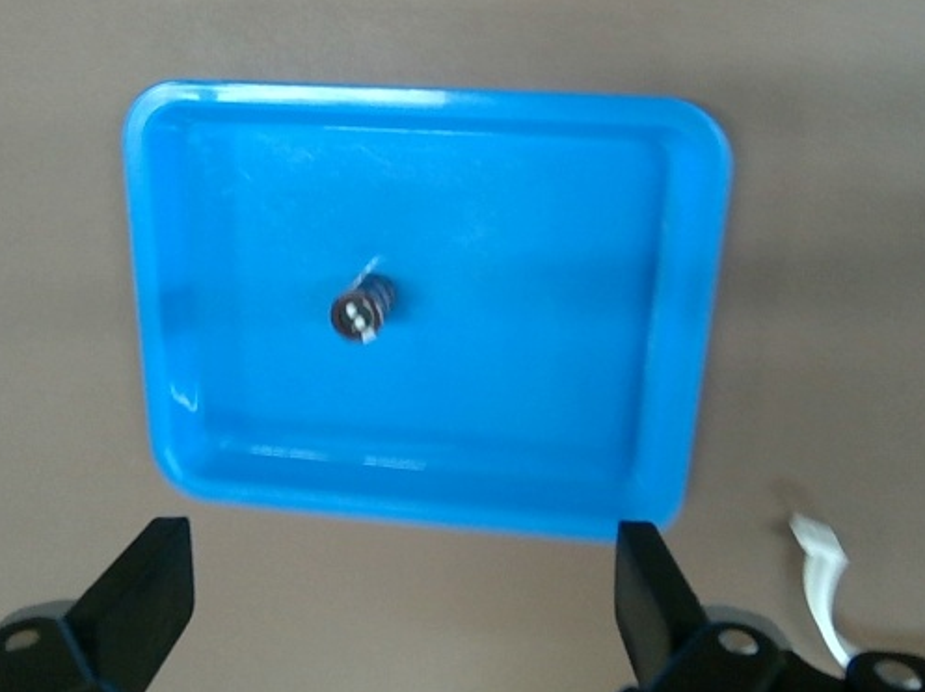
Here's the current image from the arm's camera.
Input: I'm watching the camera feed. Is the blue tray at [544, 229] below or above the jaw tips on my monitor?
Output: above
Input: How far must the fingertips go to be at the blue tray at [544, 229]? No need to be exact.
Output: approximately 28 centimeters
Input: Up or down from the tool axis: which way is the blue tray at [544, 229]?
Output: up
